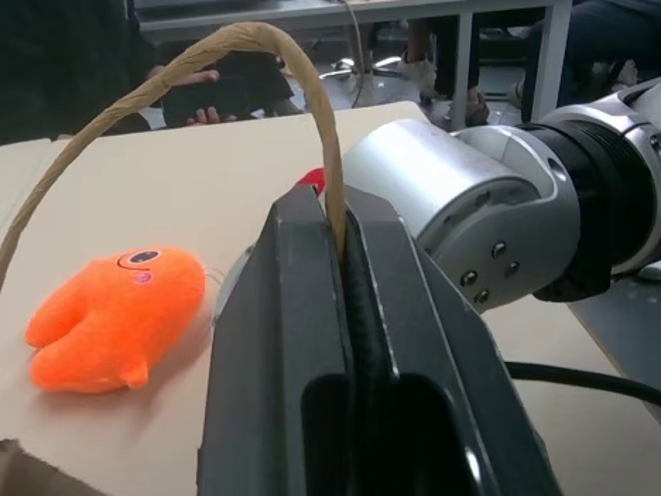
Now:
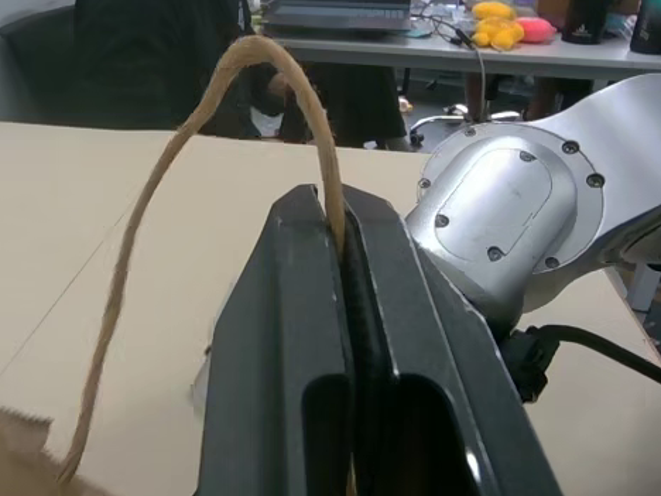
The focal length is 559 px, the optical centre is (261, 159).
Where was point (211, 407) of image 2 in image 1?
on the gripper
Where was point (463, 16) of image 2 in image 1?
out of view
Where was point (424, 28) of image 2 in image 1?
out of view
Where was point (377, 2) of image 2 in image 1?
out of view
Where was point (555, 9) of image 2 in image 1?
out of view
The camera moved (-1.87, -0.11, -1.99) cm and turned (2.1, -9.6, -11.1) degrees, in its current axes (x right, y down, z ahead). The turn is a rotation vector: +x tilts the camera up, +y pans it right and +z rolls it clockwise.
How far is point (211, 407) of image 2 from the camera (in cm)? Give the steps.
In image 1: it moves with the camera, so can't triangulate
Estimated depth ≈ 6.0 cm
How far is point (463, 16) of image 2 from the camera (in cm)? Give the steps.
In image 1: out of view, so can't triangulate
Estimated depth ≈ 128.0 cm
